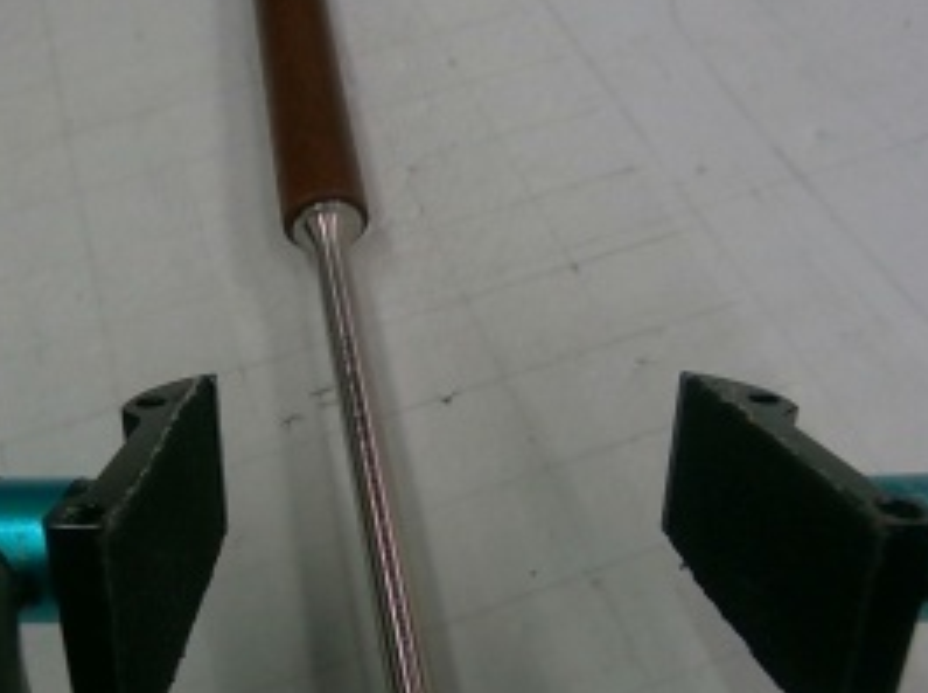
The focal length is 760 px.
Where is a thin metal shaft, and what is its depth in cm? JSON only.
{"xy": [327, 225], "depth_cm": 14.4}
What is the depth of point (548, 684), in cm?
12.0
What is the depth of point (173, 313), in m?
0.157
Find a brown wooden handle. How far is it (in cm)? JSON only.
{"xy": [320, 176], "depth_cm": 14.6}
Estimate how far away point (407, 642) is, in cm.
12.4
